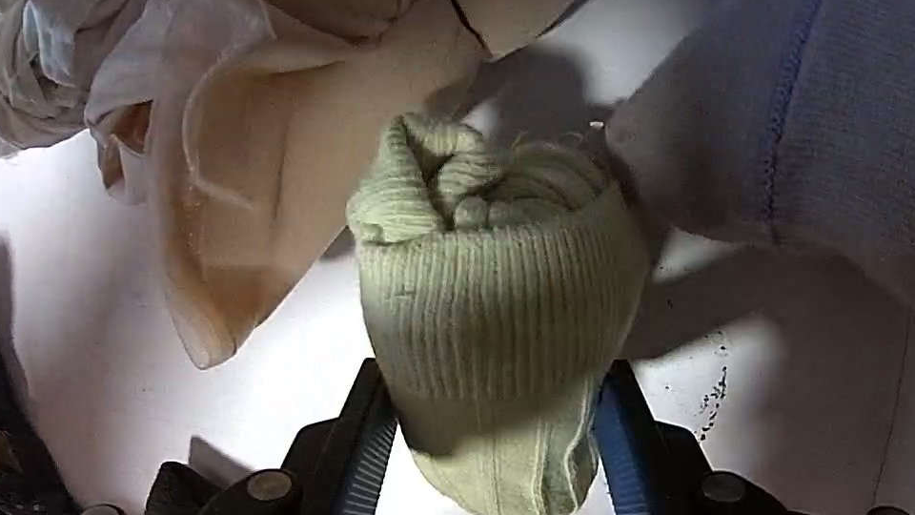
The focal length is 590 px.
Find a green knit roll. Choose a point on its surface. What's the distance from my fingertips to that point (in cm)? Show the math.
Where the fingertips would meet: pixel (500, 380), depth ≈ 12.9 cm
Green knit roll: pixel (499, 261), depth ≈ 9.1 cm
Ahead = object depth - fingertip depth = 9.1 - 12.9 = -3.8 cm
Right of the fingertips ≈ -0.1 cm
Down from the fingertips ≈ -3.0 cm
Total distance = √(ahead² + right² + down²) = √((-3.8)² + (-0.1)² + (-3.0)²) = 4.8 cm
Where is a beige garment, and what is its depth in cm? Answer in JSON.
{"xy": [246, 102], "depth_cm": 10.8}
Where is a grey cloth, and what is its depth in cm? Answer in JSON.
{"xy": [833, 111], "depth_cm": 9.4}
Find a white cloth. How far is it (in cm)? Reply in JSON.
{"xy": [12, 59], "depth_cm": 12.4}
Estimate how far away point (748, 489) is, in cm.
7.0
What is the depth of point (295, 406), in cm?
17.2
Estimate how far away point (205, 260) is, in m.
0.116
